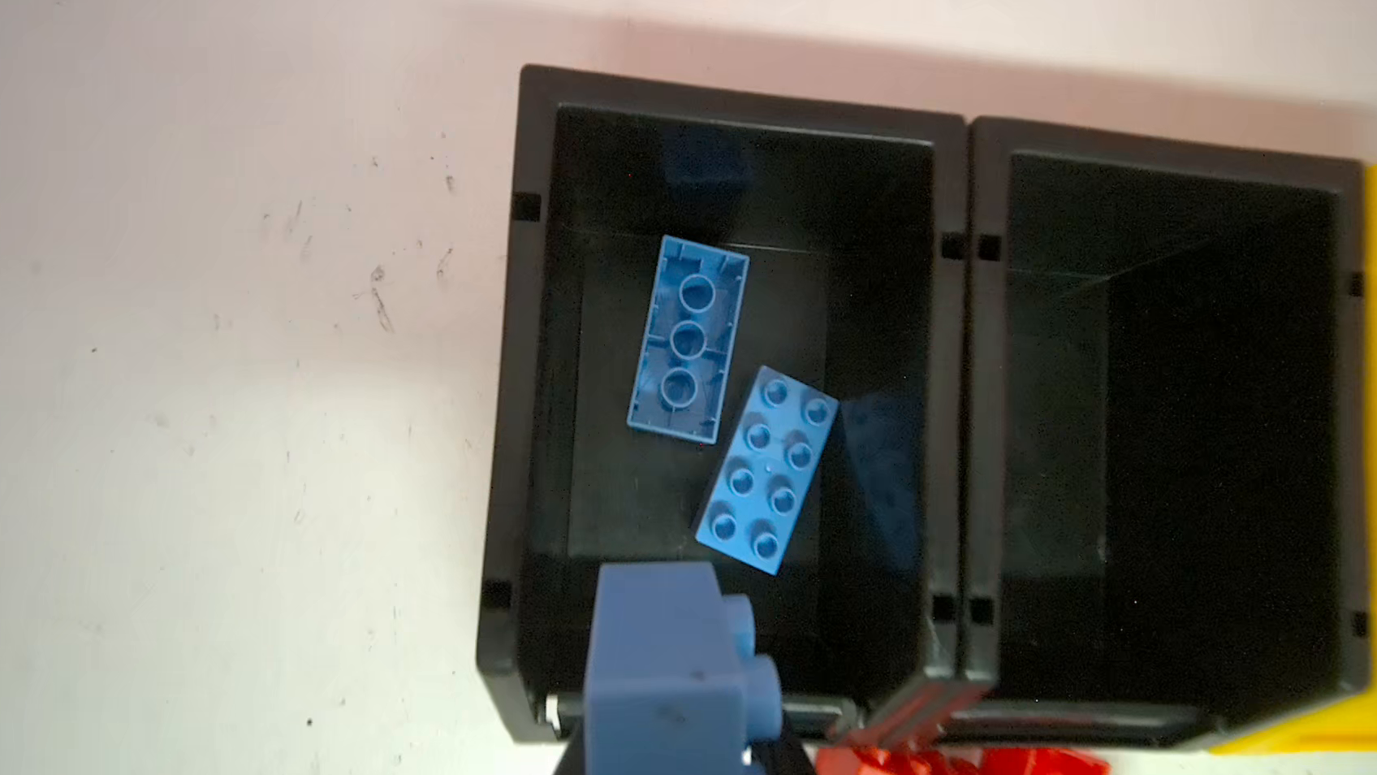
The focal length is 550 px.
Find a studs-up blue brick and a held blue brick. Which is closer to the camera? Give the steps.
Studs-up blue brick: pixel (766, 470), depth ≈ 19.5 cm
Held blue brick: pixel (660, 686), depth ≈ 7.1 cm
Depths: 7.1 < 19.5
Closer to the camera: held blue brick
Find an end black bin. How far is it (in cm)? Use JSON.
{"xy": [505, 414], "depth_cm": 13.5}
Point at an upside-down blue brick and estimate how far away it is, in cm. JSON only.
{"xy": [688, 339], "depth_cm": 19.8}
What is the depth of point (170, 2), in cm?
21.0
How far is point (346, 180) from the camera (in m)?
0.211
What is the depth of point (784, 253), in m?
0.221
